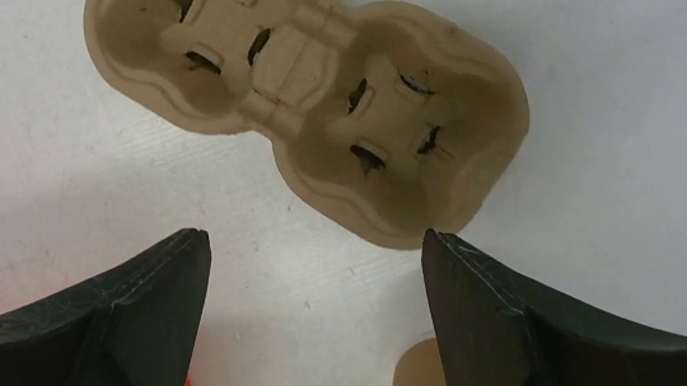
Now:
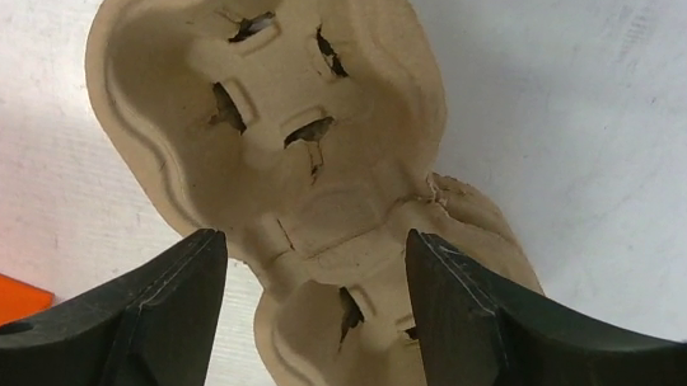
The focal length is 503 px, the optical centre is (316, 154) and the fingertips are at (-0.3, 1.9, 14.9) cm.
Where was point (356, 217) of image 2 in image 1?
[293, 45]
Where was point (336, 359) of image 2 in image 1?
[365, 182]
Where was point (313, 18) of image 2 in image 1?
out of view
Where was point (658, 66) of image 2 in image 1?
out of view
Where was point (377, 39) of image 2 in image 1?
out of view
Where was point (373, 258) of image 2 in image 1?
[318, 64]
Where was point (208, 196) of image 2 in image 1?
[203, 102]
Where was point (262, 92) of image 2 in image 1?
[217, 40]
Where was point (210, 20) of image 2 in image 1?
[153, 1]
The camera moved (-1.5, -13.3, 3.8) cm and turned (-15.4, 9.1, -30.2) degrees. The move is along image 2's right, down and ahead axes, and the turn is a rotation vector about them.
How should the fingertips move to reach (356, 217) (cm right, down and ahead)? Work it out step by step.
Same point in image 1: (293, 45)
Lens distortion: small
With the camera's turn undone = (293, 45) rotated by (15.4, -9.1, 30.2) degrees = (312, -123)
Parallax in y = -123 - 217 = -340 px
Pixels from centre = -123 - 154 = -277 px
Depth = (focal length * move down - pixels from centre * move ahead) / parallax = (503 * (-13.3) - (-277) * 3.8) / (-340) = (-6689.9 - (-1052.6)) / (-340) = -5637.3 / (-340) = 16.6 cm
Right of the camera = (x - centre x) * depth / focal length = (356 - 316) * 16.6 / 503 = 1.3 cm
Down from the camera = (y - centre y) * depth / focal length = (217 - 154) * 16.6 / 503 = 2.1 cm
From the fingertips = (right, down, depth) - fingertips = (1.3, 2.1, 16.6) - (-0.3, 1.9, 14.9) = (1.6, 0.2, 1.7) cm
Between the fingers? maybe
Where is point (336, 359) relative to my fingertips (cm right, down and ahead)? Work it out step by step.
Same point in image 1: (365, 182)
Lens distortion: small
With the camera's turn undone = (365, 182) rotated by (15.4, -9.1, 30.2) degrees = (303, 52)
Parallax in y = 52 - 359 = -307 px
Pixels from centre = 52 - 154 = -102 px
Depth = (focal length * move down - pixels from centre * move ahead) / parallax = (503 * (-13.3) - (-102) * 3.8) / (-307) = (-6689.9 - (-387.6)) / (-307) = -6302.3 / (-307) = 20.5 cm
Right of the camera = (x - centre x) * depth / focal length = (336 - 316) * 20.5 / 503 = 0.8 cm
Down from the camera = (y - centre y) * depth / focal length = (359 - 154) * 20.5 / 503 = 8.4 cm
From the fingertips = (right, down, depth) - fingertips = (0.8, 8.4, 20.5) - (-0.3, 1.9, 14.9) = (1.1, 6.5, 5.6) cm
Between the fingers? no
